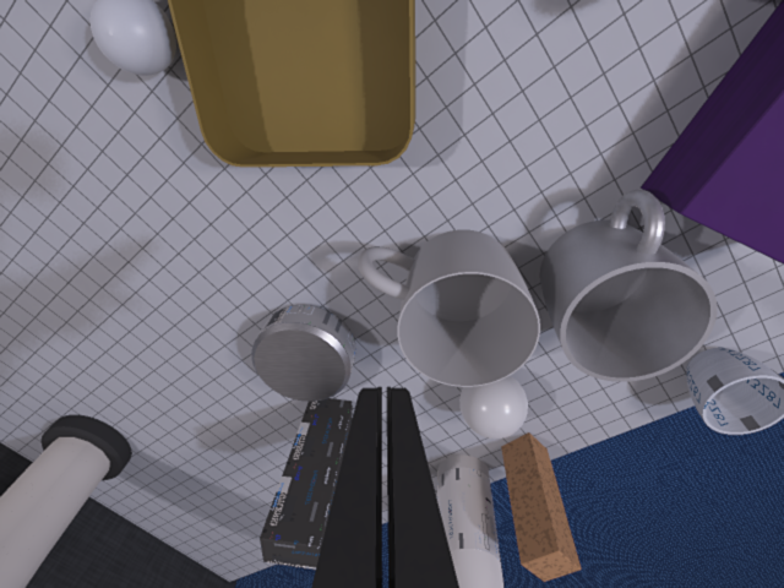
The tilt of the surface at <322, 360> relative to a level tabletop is 0 degrees.
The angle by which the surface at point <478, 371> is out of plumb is 1 degree.
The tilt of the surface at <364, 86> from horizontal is 0 degrees.
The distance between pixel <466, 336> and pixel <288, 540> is 20 centimeters.
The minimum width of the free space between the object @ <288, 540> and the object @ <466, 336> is 12 centimeters.
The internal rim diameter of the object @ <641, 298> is 8 centimeters.
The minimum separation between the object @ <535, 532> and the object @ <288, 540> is 15 centimeters.
